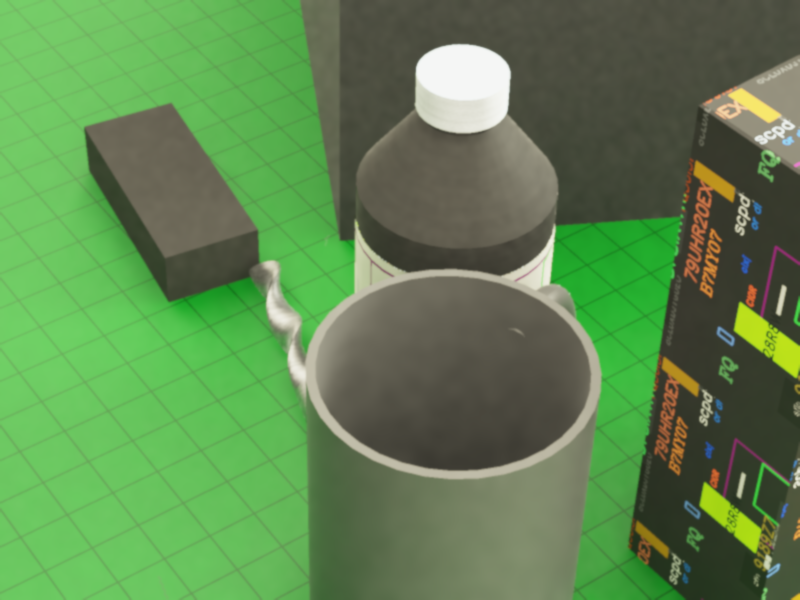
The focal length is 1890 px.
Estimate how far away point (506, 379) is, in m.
0.623
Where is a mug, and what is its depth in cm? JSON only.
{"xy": [449, 409], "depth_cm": 64.0}
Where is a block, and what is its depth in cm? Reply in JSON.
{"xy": [172, 201], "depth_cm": 75.5}
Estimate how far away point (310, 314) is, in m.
0.743
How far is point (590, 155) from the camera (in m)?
0.762
